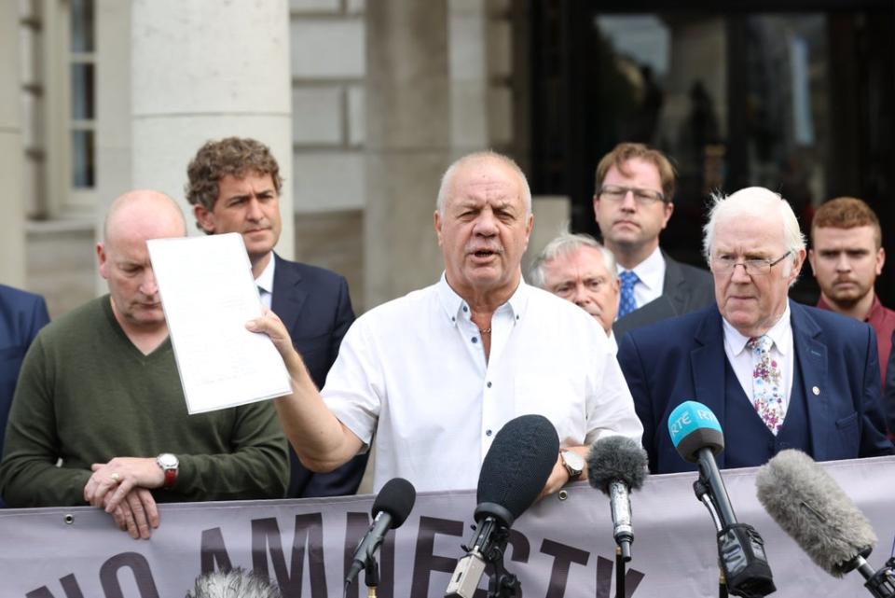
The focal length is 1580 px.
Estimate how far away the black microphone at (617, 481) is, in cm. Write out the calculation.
Opposite edges: (639, 443), (618, 548)
True span across the line of sight ≈ 27.4 cm
Apparent span = √((639 − 618)² + (548 − 443)²) = 107 px
Depth = focal length × true span / apparent span = 1580 × 27.4 / 107 = 404.6 cm
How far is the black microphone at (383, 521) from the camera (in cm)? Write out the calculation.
Opposite edges: (395, 478), (345, 597)
True span across the line of sight ≈ 31.0 cm
Apparent span = √((395 − 345)² + (597 − 478)²) = 129 px
Depth = focal length × true span / apparent span = 1580 × 31.0 / 129 = 379.7 cm
